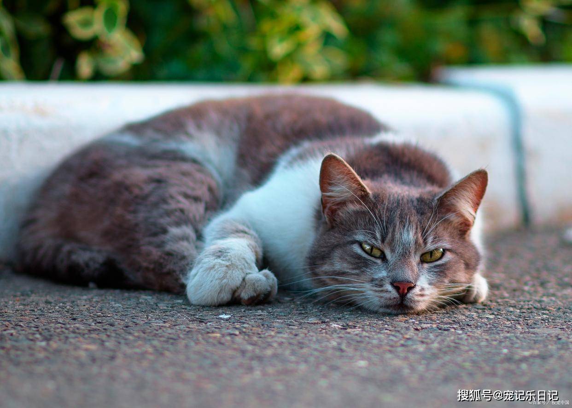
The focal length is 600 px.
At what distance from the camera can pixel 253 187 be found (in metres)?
2.86

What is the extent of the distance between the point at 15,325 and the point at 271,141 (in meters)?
1.51

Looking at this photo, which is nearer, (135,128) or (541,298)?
(541,298)

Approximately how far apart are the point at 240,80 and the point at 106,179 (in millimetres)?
1853

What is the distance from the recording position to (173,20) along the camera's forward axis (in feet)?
13.6

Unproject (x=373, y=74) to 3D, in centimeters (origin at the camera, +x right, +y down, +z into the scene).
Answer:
(73, -108, 495)

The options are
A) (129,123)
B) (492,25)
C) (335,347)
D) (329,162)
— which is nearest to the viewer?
(335,347)

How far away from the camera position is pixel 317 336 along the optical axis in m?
1.91

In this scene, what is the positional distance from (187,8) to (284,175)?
6.67 feet

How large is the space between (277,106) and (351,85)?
1.15 meters

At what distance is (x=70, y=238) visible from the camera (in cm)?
276

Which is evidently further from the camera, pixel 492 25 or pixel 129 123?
pixel 492 25

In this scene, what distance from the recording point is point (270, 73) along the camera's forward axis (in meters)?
4.41

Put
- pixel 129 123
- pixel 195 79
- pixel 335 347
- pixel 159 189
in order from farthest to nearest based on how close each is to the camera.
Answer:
pixel 195 79
pixel 129 123
pixel 159 189
pixel 335 347

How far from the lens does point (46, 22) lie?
3828mm

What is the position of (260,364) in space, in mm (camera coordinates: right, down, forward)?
(-69, 444, 1640)

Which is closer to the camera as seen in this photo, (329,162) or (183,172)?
(329,162)

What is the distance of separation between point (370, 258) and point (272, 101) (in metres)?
1.34

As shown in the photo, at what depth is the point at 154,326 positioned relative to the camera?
196 cm

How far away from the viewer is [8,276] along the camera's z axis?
9.22ft

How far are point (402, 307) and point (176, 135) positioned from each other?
1.44 meters

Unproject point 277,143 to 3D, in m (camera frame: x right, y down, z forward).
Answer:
(-0.04, -0.31, 2.99)

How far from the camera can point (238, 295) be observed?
7.37ft
